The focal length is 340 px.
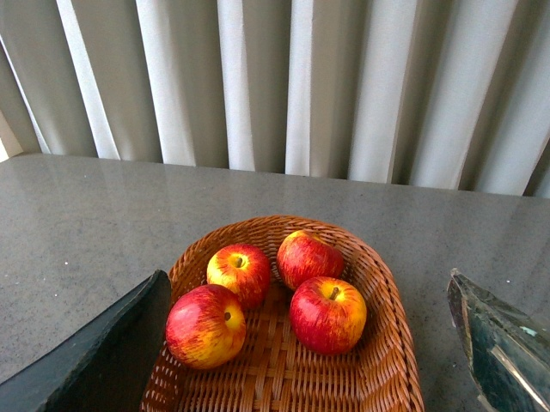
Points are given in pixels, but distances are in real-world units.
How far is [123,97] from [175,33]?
0.592 ft

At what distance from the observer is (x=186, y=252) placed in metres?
0.394

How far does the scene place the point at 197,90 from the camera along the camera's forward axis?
658mm

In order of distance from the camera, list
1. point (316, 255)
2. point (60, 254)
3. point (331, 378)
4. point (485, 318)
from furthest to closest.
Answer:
point (60, 254)
point (316, 255)
point (331, 378)
point (485, 318)

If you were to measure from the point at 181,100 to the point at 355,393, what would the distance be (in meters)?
0.566

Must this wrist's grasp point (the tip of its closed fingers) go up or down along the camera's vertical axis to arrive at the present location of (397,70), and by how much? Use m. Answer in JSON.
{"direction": "up", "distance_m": 0.253}

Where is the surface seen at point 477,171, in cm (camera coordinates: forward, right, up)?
(68.9, 41.1, 8.0)

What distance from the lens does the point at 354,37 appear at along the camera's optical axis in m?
0.571

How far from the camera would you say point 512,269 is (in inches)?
18.80

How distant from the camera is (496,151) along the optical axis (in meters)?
0.651

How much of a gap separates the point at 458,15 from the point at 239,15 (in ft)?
1.122

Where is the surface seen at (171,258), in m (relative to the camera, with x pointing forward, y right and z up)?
(0.485, -0.146, -0.068)

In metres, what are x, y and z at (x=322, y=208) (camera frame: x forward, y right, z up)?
(0.606, 0.085, 0.004)

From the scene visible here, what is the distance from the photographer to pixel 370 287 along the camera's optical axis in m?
0.365

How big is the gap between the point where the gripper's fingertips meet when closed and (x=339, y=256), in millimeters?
287

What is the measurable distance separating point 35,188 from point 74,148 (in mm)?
160

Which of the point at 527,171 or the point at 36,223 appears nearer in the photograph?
the point at 36,223

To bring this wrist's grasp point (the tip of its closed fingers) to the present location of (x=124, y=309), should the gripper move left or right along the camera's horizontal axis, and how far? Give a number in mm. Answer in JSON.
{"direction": "left", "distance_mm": 44}

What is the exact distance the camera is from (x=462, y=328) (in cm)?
9.1

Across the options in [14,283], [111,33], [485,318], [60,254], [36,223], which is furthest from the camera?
[111,33]

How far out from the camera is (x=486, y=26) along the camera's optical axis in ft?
1.690

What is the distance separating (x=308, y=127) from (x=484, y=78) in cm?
29.9

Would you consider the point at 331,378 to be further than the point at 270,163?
No

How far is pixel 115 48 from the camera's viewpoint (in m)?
0.628

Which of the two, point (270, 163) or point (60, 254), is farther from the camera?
point (270, 163)

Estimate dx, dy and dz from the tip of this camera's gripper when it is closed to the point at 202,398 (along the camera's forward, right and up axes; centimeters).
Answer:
(19.9, -7.3, -14.5)

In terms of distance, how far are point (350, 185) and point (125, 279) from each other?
44.1 cm
